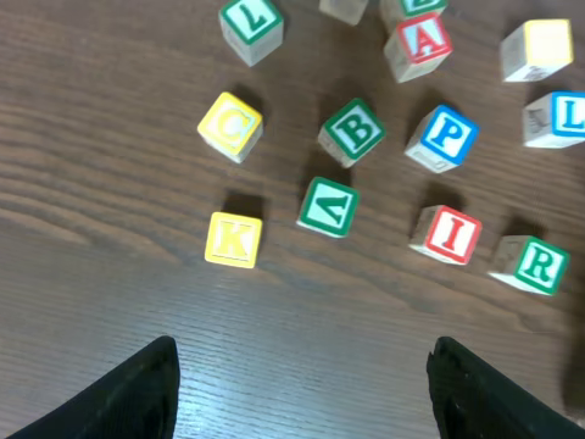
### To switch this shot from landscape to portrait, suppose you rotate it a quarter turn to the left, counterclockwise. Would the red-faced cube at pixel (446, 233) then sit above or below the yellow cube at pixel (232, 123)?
Above.

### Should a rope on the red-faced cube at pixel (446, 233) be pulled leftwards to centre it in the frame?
Yes.

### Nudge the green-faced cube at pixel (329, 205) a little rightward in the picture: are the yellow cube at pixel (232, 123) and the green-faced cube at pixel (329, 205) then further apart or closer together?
Further apart.

